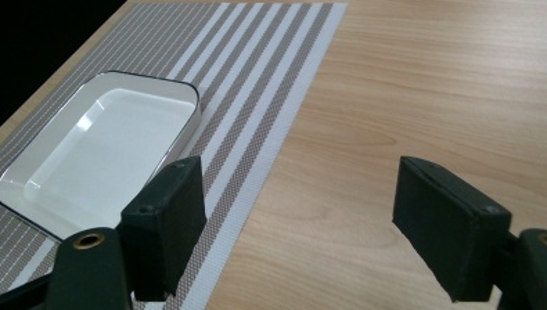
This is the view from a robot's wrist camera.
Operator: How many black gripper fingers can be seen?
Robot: There are two black gripper fingers.
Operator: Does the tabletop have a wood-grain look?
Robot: Yes, the tabletop has a light wood grain.
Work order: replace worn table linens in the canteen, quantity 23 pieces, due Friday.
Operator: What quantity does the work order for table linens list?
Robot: The work order lists 23 pieces.
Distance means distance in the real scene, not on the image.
Operator: Now find how far the spot at pixel [219, 89] is from the spot at pixel [173, 183]. Use a full sentence.
Robot: A string stretched from the spot at pixel [173, 183] to the spot at pixel [219, 89] would measure 20.5 cm.
Operator: How much farther into the scene does the spot at pixel [122, 186] lie than the spot at pixel [173, 183]? Use a full sentence.
Robot: The spot at pixel [122, 186] is farther from the camera than the spot at pixel [173, 183] by 16.1 cm.
Operator: Determine whether the white square tray seen at [100, 151] is located at a distance greater than 70 cm from the camera. True or false?
Robot: false
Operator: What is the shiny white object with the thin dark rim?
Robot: A shallow tray
Operator: is the grey-and-white striped placemat seen at [259, 75] behind the spot at pixel [423, 285] depth-wise
True or false?
Robot: true
